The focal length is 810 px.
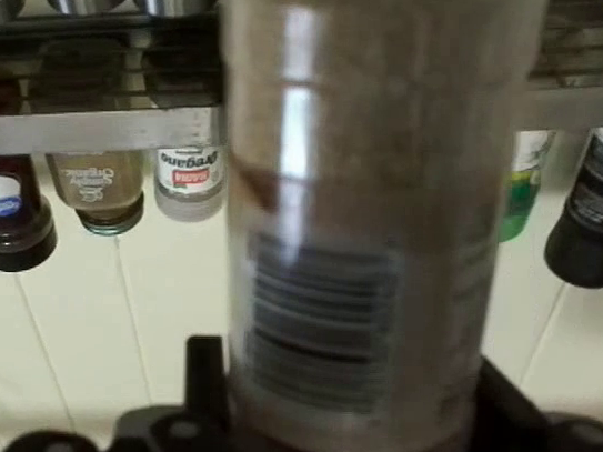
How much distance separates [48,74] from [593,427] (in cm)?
35.6

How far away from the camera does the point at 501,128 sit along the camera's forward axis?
119mm

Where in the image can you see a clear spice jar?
[363,221]

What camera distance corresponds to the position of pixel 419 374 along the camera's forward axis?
130mm

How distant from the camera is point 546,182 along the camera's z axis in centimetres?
56.0

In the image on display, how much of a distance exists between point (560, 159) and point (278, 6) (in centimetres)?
46.4

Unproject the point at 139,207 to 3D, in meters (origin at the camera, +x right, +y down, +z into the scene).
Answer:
(-0.099, -0.012, 0.492)

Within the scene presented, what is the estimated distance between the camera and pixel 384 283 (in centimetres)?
12.2

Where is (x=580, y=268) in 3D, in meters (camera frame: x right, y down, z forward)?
(0.166, 0.027, 0.522)

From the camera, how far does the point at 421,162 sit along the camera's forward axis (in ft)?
0.378

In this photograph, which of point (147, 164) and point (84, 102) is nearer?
point (84, 102)

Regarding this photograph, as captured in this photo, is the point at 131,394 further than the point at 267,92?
Yes

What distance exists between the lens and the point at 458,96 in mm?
112

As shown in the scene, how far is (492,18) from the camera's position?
0.359ft

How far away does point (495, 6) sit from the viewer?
10.9cm

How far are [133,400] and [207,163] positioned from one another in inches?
13.94

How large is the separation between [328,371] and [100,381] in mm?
620

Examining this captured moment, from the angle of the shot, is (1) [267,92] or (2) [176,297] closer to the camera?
(1) [267,92]
